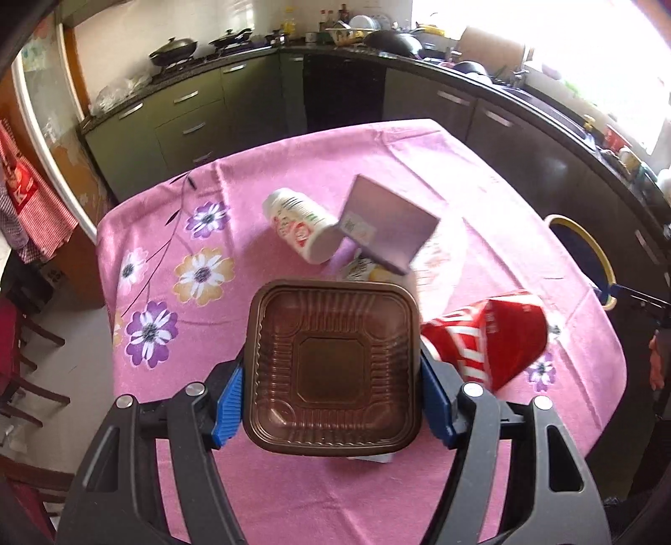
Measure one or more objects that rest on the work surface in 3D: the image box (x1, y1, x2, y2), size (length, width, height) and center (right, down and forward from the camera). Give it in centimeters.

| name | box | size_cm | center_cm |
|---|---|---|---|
| white plastic bottle | [263, 188, 344, 265] | [8.4, 4.0, 4.5] | [-3.6, -4.1, 24.5] |

